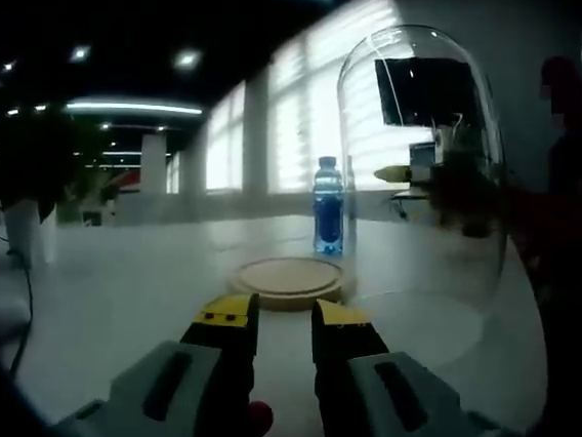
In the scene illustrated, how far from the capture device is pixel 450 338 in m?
0.128

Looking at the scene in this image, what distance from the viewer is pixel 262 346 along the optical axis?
159 mm

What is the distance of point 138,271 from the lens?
30.9 centimetres

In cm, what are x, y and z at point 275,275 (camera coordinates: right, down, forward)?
(-2.2, 7.9, 29.5)

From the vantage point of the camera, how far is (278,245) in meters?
0.560

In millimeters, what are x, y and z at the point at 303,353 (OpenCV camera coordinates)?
(10, 107, 148)

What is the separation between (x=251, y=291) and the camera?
0.245m

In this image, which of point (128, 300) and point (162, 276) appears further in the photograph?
point (162, 276)

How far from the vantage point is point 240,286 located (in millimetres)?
258

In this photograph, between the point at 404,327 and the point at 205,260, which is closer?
the point at 404,327

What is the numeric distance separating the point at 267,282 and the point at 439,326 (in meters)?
0.206

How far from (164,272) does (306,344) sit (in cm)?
28.1

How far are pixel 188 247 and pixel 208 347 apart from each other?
1.670 ft

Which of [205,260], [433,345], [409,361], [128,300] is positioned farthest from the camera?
[205,260]

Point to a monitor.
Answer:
[420,91]

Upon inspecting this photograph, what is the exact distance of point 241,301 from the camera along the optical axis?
10.8 cm

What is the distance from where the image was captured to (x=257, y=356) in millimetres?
144

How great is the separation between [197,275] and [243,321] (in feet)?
0.900
